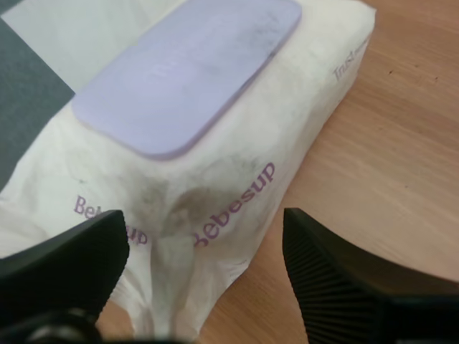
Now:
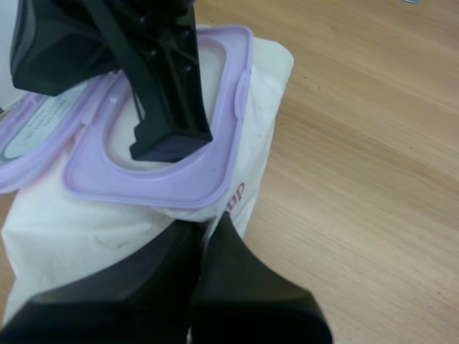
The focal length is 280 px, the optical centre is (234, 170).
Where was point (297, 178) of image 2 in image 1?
[397, 200]
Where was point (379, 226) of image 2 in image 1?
out of view
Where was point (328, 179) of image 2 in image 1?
[440, 203]
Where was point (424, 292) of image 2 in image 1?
out of view
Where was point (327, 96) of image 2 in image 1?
[447, 89]
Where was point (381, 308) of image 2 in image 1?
out of view
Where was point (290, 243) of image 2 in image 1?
hidden
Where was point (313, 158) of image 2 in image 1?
[421, 173]
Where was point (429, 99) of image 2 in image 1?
out of view
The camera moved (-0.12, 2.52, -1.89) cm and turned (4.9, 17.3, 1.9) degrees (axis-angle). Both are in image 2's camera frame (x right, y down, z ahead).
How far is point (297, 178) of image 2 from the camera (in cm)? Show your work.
In image 1: (397, 200)
Lens distortion: small
Without the rotation = (397, 200) rotated by (-4.9, -17.3, -1.9) degrees = (300, 216)
Disparity in y = 216 - 178 = 38 px
Pixels from centre = 216 - 170 = 46 px
Depth = (focal length * move down - pixels from centre * move ahead) / disparity = (280 * 2.52 - 46 * (-1.89)) / 38 = (705.6 - (-86.94)) / 38 = 792.54 / 38 = 20.9 cm
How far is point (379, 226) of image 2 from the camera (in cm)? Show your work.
In image 1: out of view, so can't triangulate
Depth ~ 19.8 cm
